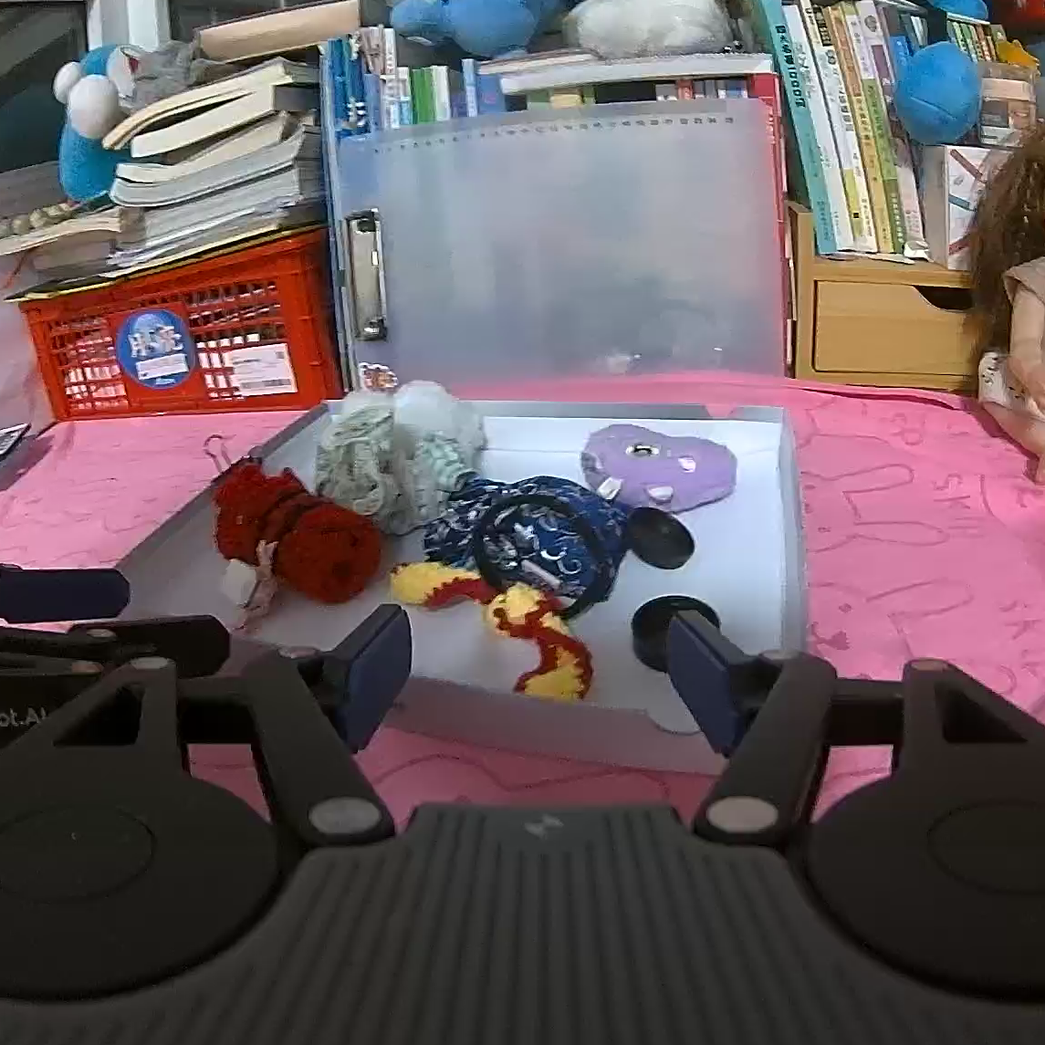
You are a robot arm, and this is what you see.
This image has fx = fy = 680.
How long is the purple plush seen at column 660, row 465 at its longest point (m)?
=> Roughly 0.079m.
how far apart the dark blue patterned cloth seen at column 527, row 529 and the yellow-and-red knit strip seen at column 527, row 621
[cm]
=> Straight line: 4.4cm.
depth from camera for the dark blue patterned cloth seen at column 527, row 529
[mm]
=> The dark blue patterned cloth seen at column 527, row 529 sits about 284mm away.
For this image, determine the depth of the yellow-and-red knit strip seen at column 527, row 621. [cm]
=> The camera is 25.4cm from the yellow-and-red knit strip seen at column 527, row 621.
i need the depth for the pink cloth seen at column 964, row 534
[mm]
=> Maybe 295mm.
